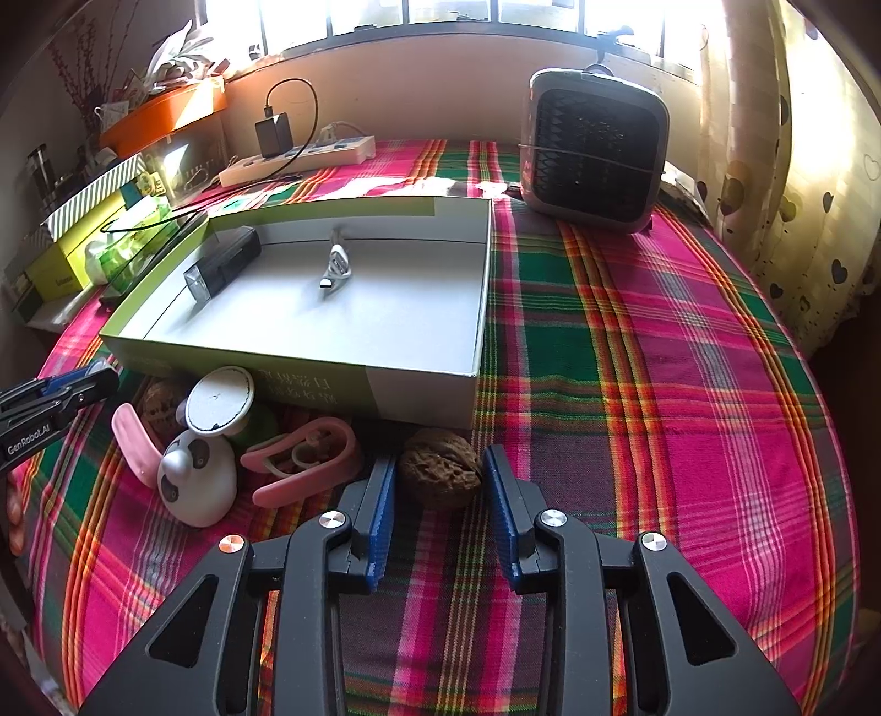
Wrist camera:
- the brown walnut how wide
A) 15 mm
B) 27 mm
- B
- Order the pink clip and the small black light by distance to the camera: which is closest?
A) the small black light
B) the pink clip
- B
- Distance of the open green box from the lens?
A) 72 mm
B) 121 mm
- B
- Who is nearer to the camera, the round white disc or the small fan heater?
A) the small fan heater
B) the round white disc
- B
- Depth to the brown walnut, please.
A) 106 mm
B) 30 mm
C) 16 mm
D) 56 mm
- A
